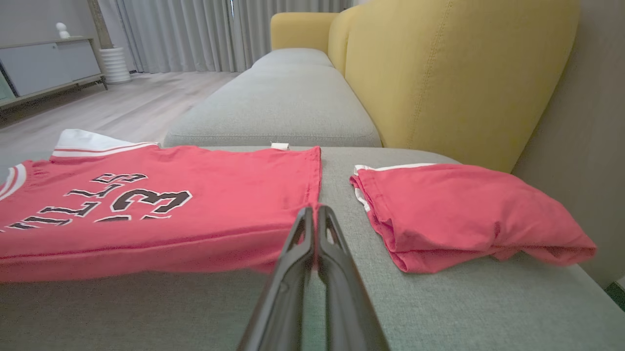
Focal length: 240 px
### Tell me how long the red garment near x=454, y=213 is, end to end.
around 18.2 centimeters

### distance from camera to the yellow backrest near x=454, y=64?
The depth is 43.8 centimeters.

### Depth reading at the red garment near x=454, y=213?
Approximately 21.6 centimeters.

